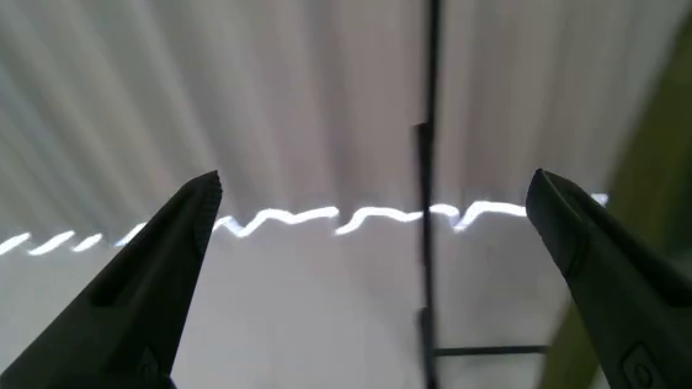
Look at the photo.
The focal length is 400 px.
please estimate depth for the spot at column 389, row 316
1.14 m
Say the depth of the spot at column 33, row 184.
1.26 m
Work out how far the spot at column 479, row 240 is from the camera's viewpoint.
1.33 m
What's the 3D distance the spot at column 10, row 351 to the spot at column 479, row 240?
1.44 m
Does the gap between the lens and the spot at column 63, row 164 exceed 0.78 m? (yes/no)
yes
How far do you reckon the spot at column 33, row 184 is from the spot at column 228, row 262?
0.67 m
